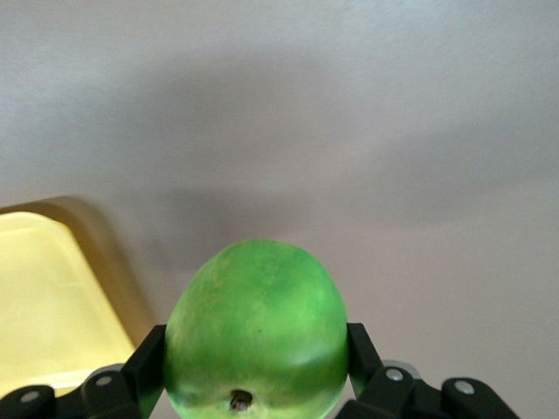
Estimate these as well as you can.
(1) Say which is nearer to the lens: the yellow tray near 51,297 or the green apple near 257,328.
Solution: green apple
(2) Say which is nearer to the lens: the point at 476,362 or the point at 483,153.
Solution: point at 483,153
(3) Say which is nearer to the lens: the point at 238,191 or the point at 292,39.
Solution: point at 292,39
(4) Say which is nearer to the lens: the point at 253,176 or the point at 127,341.
Solution: point at 253,176
(5) Measure the green apple near 257,328 to the point at 238,191, straight line. [cm] Roughly is fine. Digits only.
Solution: 19
